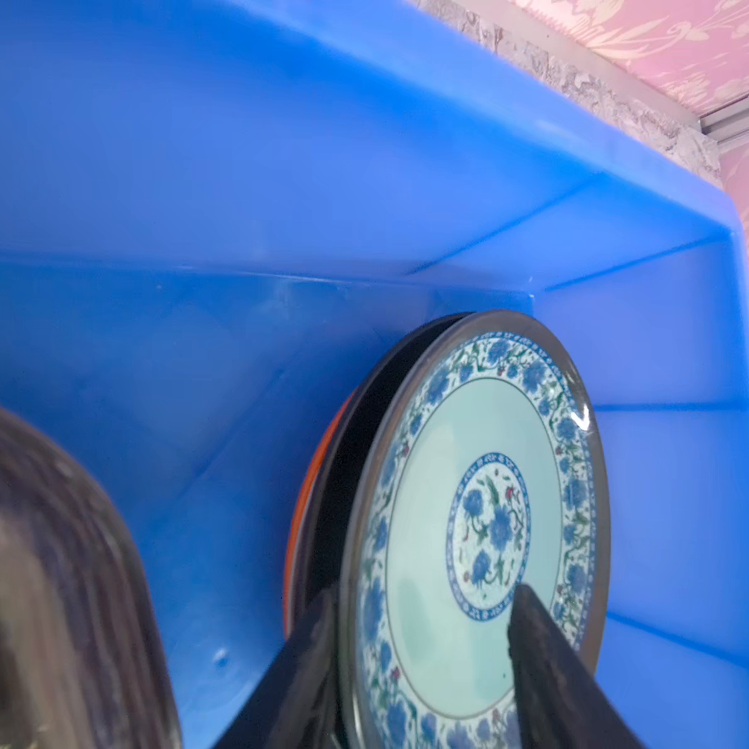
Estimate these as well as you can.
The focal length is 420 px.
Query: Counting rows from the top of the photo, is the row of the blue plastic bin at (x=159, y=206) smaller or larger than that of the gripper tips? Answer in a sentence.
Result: The row number is smaller for the blue plastic bin at (x=159, y=206).
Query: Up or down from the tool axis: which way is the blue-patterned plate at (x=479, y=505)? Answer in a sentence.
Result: Move down.
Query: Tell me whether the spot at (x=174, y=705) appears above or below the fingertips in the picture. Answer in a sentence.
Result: The spot at (x=174, y=705) appears below the fingertips in the picture.
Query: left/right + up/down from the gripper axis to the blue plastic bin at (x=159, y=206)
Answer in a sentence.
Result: It's 0.053 m to the left and 0.077 m up.
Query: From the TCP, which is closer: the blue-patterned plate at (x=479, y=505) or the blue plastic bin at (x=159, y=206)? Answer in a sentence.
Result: It would be the blue-patterned plate.
